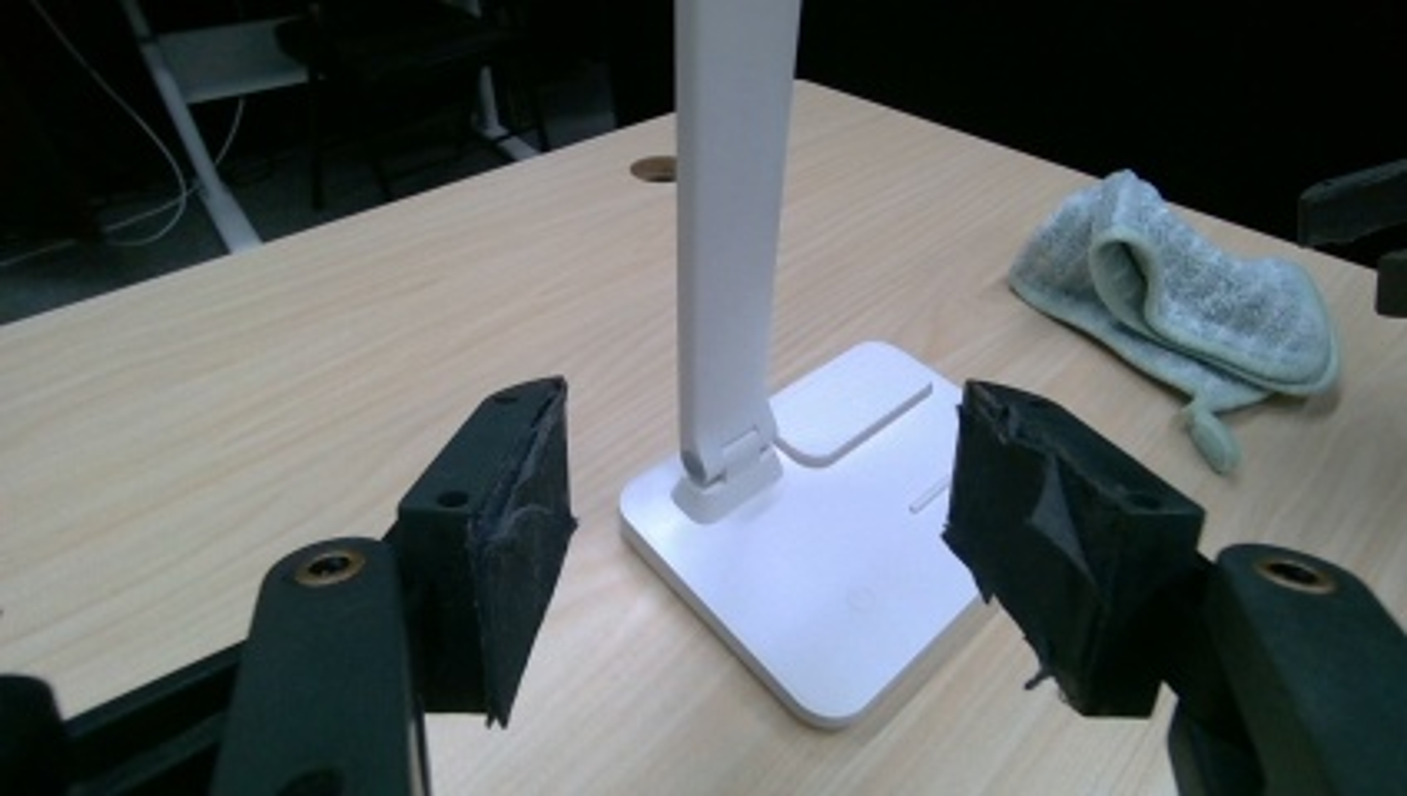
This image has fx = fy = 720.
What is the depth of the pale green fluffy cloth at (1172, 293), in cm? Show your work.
True span ≈ 14.4 cm
Edge pixels: (1067, 200), (1286, 393)
Span in the image = √((1286 - 1067)² + (393 - 200)²) = 292 px
Depth = focal length · true span / span in the image = 720 · 14.4 / 292 = 35.5 cm
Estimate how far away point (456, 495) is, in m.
0.073
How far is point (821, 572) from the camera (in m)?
0.267
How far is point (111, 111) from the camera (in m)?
1.637
